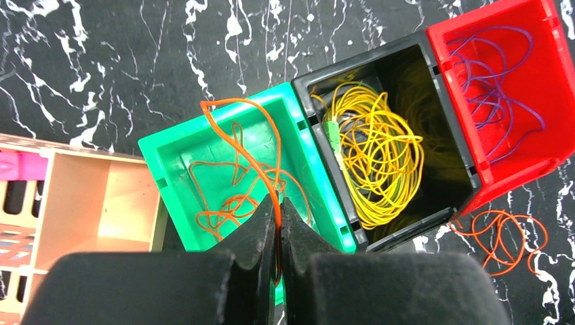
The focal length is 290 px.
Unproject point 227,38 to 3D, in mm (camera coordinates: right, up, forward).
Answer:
(-55, 127, 292)

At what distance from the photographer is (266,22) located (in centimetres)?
29.7

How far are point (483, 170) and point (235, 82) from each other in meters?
0.237

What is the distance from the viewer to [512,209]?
0.337 meters

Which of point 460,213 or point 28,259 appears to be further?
point 460,213

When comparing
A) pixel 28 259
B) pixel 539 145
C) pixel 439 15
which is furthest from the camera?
pixel 439 15

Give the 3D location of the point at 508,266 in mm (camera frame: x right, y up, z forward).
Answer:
(266, -119, 339)

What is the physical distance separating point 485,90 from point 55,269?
394 mm

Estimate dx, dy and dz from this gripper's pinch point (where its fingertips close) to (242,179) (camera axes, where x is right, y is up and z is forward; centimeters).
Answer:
(-3.7, 0.3, 14.1)

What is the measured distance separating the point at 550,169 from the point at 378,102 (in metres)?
0.195

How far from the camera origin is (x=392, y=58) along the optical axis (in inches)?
9.82

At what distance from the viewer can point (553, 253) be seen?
0.345m

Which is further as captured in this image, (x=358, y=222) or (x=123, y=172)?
(x=123, y=172)

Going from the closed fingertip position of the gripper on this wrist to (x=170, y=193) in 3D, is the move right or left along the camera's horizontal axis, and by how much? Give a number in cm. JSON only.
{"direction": "left", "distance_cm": 7.8}

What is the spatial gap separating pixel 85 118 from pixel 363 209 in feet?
0.893

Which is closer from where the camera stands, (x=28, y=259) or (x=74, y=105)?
(x=28, y=259)

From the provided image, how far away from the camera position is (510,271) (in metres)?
0.338

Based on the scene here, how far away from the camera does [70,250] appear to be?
0.232m

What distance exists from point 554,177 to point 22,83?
0.578 meters

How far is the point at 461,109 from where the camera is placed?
23.8 cm

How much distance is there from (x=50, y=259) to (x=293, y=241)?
214 mm

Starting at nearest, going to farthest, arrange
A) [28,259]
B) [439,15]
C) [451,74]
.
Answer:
[28,259], [451,74], [439,15]

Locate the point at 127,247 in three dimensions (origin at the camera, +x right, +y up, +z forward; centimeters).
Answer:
(-14.4, -7.7, 27.1)

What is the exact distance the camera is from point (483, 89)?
0.321m

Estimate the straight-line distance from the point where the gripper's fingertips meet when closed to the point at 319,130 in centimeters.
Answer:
9.2

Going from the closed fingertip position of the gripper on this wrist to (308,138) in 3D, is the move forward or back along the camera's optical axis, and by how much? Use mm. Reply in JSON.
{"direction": "forward", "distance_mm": 75}

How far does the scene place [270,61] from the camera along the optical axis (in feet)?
0.979
